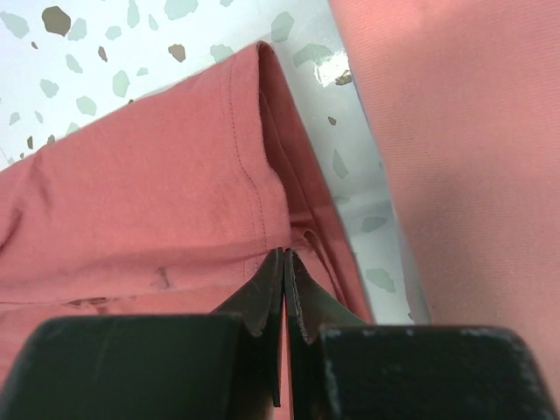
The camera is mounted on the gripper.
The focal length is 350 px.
quick check: the spot at (158, 111) or the spot at (157, 233) closer to cam?
A: the spot at (157, 233)
B: the spot at (158, 111)
B
Measure the straight-line distance from the spot at (136, 87) to the spot at (157, 233).
A: 0.183 meters
B: 0.091 meters
B
How far does the camera sit from the spot at (111, 379)?
A: 0.015 meters
B: 0.030 meters
B
I need to know if the spot at (70, 110) is closer than 0.1 meters to the camera.
A: No
B: Yes
A
Which is farther from the spot the photo was taken from, the spot at (257, 50) or the spot at (136, 87)?
A: the spot at (136, 87)
B: the spot at (257, 50)
A
Estimate depth: the spot at (353, 283).
A: 0.196 meters
B: 0.084 meters
C: 0.128 meters
D: 0.301 meters
A
How far is the spot at (111, 379) located from the spot at (257, 50)?
A: 0.076 meters
B: 0.110 meters
C: 0.160 meters
C
